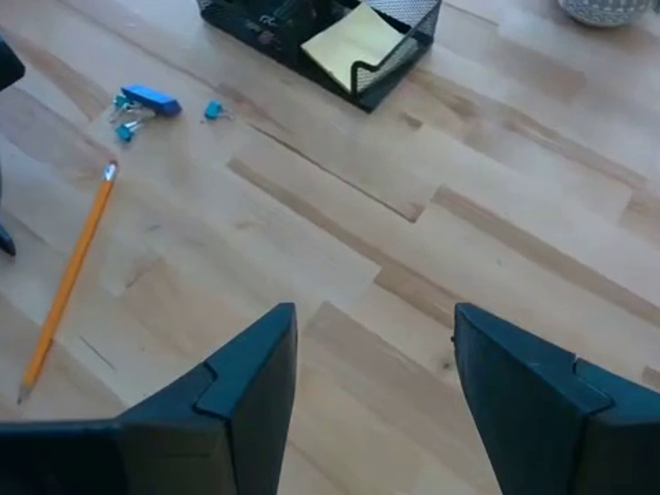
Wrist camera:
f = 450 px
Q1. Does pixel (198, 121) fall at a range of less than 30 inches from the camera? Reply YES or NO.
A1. YES

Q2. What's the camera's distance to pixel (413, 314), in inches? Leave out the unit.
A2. 12.4

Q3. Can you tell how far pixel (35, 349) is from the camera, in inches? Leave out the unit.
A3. 12.3

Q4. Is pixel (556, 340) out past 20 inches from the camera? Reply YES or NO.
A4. NO

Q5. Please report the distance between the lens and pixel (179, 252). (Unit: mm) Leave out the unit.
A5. 341

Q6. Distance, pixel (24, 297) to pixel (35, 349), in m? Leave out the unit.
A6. 0.044

